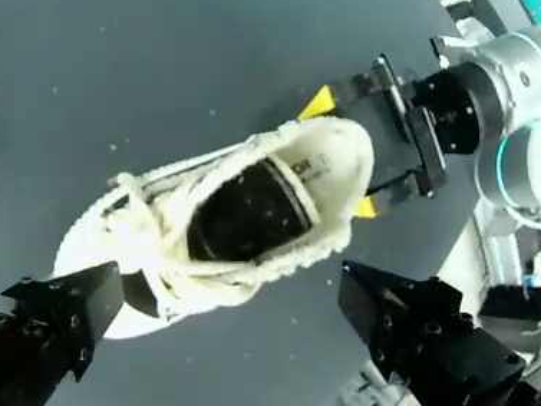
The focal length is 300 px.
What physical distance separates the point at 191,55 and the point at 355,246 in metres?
0.242

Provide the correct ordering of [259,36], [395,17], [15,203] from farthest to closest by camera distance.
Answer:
[395,17] > [259,36] > [15,203]

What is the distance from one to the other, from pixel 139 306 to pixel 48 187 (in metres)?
0.114

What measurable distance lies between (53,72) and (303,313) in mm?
305

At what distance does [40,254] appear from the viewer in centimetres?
17.4

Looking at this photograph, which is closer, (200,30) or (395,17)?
(200,30)

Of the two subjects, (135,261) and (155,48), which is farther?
(155,48)

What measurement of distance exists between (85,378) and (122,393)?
3.3 centimetres

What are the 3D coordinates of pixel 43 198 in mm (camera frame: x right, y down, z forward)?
(-165, 2, 178)

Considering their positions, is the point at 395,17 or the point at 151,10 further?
the point at 395,17

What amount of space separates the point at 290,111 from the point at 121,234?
19.5 centimetres

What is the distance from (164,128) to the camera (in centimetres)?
22.4

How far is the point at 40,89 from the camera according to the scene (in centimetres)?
17.8

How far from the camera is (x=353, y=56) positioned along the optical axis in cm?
32.7

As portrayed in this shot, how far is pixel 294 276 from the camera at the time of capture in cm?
26.8

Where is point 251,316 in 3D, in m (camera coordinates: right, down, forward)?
(-0.014, 0.097, 0.248)

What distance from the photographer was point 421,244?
35.6 centimetres

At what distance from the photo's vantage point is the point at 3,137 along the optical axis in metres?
0.163

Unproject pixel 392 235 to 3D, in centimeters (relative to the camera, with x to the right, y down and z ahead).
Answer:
(14.0, 4.1, 32.9)

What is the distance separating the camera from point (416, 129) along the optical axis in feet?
0.768

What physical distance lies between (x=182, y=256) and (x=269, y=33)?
0.240 meters

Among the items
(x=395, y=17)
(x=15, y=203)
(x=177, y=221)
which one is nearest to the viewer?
(x=177, y=221)

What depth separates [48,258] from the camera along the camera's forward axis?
17.7 centimetres
